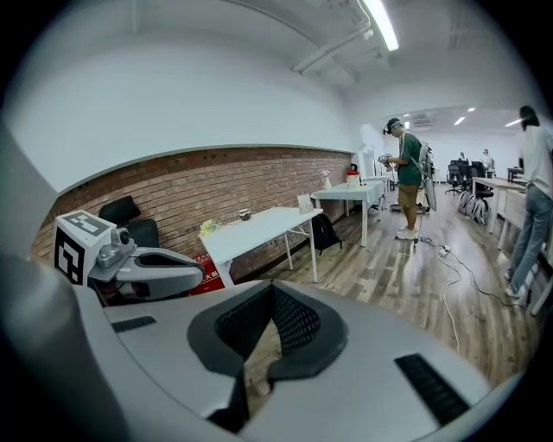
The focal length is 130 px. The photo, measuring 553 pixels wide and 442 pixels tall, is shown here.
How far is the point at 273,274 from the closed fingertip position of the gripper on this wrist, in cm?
148.8

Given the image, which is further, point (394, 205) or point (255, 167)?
point (394, 205)

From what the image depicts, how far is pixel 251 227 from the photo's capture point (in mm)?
885

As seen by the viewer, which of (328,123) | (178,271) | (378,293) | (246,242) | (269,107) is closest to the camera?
(178,271)

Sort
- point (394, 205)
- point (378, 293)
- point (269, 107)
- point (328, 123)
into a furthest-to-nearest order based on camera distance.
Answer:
point (394, 205) → point (328, 123) → point (269, 107) → point (378, 293)

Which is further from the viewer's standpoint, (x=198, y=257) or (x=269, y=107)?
(x=269, y=107)

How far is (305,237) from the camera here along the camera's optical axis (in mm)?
1939

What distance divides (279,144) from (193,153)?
2.977 feet

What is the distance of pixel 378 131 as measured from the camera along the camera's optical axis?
3.17m

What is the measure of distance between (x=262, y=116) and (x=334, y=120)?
177.5 centimetres

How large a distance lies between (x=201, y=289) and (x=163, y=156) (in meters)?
1.15

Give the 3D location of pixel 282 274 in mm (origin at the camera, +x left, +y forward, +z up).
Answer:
(-82, 1439, -652)

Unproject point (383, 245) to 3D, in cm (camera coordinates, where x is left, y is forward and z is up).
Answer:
(-145.5, 145.0, -37.7)

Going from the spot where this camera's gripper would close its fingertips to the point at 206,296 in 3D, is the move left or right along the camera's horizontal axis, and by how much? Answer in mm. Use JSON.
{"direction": "left", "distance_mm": 37}

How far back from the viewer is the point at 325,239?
178.4 centimetres

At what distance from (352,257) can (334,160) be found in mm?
1869

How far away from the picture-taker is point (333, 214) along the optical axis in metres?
2.44

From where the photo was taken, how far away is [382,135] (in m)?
3.29

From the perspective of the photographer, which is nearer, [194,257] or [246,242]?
[246,242]

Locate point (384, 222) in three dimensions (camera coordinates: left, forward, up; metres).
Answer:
(-2.063, 2.038, -0.088)

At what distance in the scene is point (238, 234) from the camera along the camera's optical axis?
2.604 feet

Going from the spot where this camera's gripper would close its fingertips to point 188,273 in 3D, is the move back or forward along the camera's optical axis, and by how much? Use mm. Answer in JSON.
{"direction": "forward", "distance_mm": 29}

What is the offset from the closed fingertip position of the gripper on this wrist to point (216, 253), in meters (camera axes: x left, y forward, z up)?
(0.276, 0.486, -0.120)

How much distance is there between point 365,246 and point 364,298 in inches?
34.95

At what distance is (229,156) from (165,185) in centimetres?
63.5

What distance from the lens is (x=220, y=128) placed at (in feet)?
3.23

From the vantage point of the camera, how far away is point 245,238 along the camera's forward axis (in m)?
0.70
